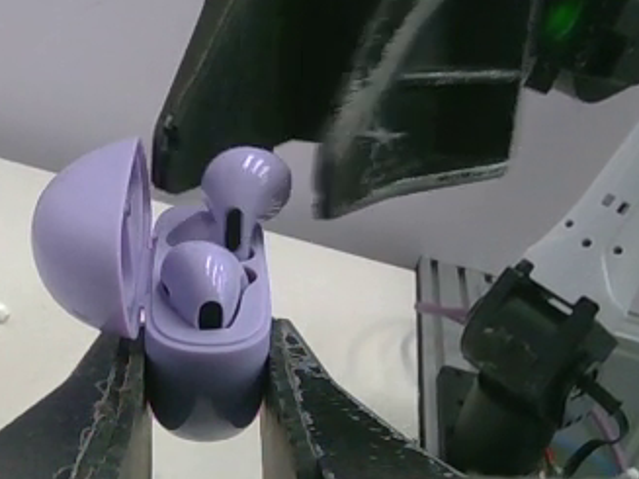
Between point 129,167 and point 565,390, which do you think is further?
point 565,390

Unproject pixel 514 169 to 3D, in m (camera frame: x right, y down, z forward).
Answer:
(0.196, -0.072, 0.817)

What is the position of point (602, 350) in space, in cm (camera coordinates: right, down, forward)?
(17.7, 7.1, 51.2)

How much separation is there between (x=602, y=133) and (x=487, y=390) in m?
0.364

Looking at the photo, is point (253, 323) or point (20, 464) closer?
point (20, 464)

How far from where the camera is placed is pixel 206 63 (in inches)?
6.21

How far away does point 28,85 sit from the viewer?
0.814m

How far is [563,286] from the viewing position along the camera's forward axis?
1.662ft

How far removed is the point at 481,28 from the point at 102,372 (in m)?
0.128

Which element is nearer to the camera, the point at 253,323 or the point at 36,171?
the point at 253,323

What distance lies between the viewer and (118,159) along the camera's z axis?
0.125m

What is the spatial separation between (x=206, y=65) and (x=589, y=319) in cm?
39.2

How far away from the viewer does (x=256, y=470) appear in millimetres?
503

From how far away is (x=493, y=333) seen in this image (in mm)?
516

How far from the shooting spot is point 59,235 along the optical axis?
0.113 m

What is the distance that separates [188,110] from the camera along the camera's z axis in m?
0.154

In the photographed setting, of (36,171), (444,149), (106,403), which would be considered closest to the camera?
(106,403)

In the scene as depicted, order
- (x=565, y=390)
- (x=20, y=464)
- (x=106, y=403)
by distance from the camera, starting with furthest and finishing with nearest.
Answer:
(x=565, y=390)
(x=106, y=403)
(x=20, y=464)

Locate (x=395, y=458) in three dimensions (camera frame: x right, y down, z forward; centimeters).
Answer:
(0.8, 2.3, 8.2)

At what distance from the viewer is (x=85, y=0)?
30.40 inches

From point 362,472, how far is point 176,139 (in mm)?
93

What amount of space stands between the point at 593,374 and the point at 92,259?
45.7cm

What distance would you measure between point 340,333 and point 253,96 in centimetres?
52.3
